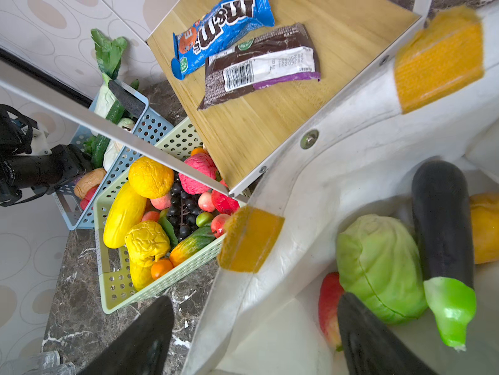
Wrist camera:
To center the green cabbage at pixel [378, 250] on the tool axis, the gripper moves 116 mm right and 51 mm down.
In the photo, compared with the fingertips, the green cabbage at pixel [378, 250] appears higher.
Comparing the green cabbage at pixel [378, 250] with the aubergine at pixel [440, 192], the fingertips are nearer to the green cabbage.
